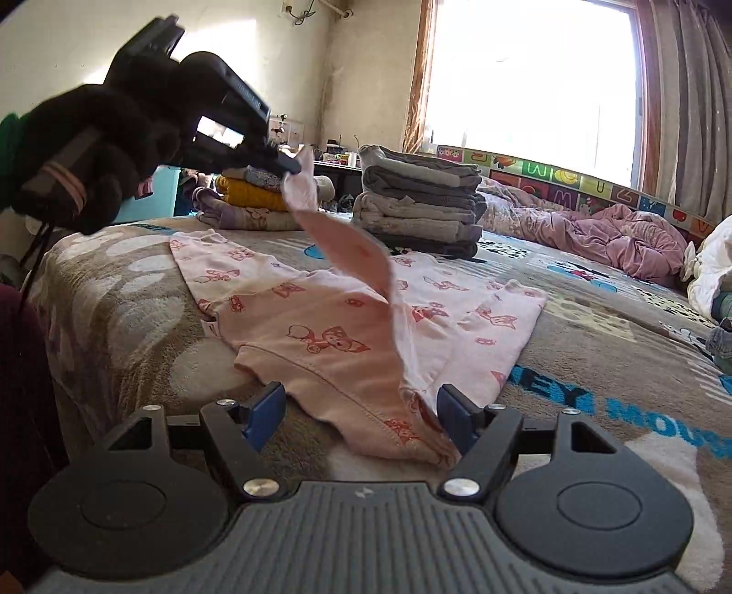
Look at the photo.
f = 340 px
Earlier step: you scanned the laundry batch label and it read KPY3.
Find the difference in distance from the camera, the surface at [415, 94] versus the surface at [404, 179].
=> It's 1.2 metres deeper.
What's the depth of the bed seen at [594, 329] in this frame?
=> 0.3 metres from the camera.
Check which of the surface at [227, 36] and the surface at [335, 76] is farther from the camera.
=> It's the surface at [335, 76].
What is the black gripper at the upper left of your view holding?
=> It is holding up part of a pink patterned garment.
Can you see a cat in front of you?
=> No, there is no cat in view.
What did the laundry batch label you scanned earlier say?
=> KPY3
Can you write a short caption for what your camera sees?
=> Grippers handle a pink printed garment laid out on a bed in a bright room.
